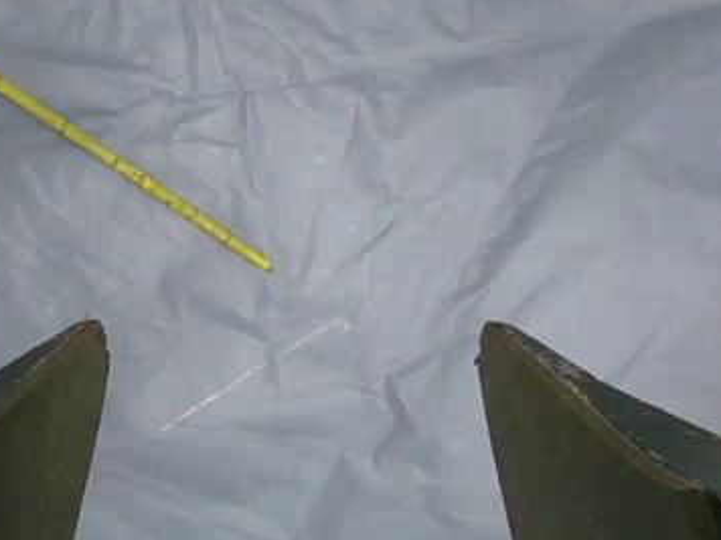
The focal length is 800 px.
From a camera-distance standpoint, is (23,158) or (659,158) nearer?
(23,158)

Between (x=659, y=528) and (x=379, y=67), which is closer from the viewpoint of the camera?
(x=659, y=528)

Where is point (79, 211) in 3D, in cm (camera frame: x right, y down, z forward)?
(-10.7, -2.2, 29.6)

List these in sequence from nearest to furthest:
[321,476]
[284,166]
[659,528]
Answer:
1. [659,528]
2. [284,166]
3. [321,476]

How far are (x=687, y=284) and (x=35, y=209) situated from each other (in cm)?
29.3

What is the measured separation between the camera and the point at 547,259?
0.361 meters

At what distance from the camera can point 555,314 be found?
0.367 meters

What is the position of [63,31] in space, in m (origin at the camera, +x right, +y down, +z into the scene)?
(-0.108, -0.087, 0.280)

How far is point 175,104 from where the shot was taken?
299 mm

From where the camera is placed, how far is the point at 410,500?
0.364 meters

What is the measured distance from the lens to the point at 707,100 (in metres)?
0.368

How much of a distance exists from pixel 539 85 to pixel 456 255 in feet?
0.266

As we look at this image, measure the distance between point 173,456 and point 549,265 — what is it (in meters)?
0.183

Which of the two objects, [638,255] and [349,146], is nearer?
[349,146]

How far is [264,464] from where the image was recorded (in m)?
0.341

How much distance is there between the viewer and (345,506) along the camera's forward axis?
1.168 ft

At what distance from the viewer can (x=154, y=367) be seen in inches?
12.51

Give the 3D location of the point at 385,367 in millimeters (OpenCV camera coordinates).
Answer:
(10, 42, 349)

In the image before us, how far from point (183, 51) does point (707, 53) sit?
0.232 meters

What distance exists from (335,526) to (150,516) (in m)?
0.082

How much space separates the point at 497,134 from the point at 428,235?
0.052 meters

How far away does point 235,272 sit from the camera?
32.1 cm

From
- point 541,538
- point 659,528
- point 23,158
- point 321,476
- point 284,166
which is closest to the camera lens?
point 659,528
